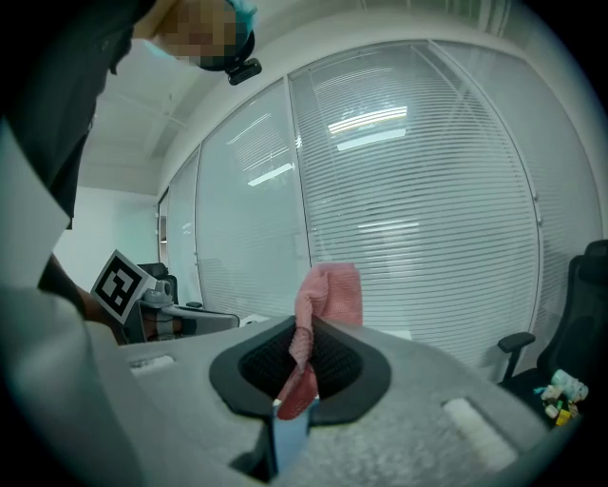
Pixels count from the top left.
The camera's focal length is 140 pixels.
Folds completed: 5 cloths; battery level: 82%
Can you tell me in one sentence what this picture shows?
A fisheye view of an office-like room with glass partitions and blinds, where a gripper in the foreground is holding a pink cloth near a person leaning in at the upper left.
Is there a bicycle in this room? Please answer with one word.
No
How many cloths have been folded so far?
5 cloths
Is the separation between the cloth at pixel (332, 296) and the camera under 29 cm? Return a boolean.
true
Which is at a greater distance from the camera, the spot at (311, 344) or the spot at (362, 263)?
the spot at (362, 263)
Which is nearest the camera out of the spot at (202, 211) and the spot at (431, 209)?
the spot at (431, 209)
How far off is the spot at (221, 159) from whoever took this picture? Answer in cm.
around 99.7 cm
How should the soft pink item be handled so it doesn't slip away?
Pinch a gathered fold of the fabric firmly and lift it slowly.
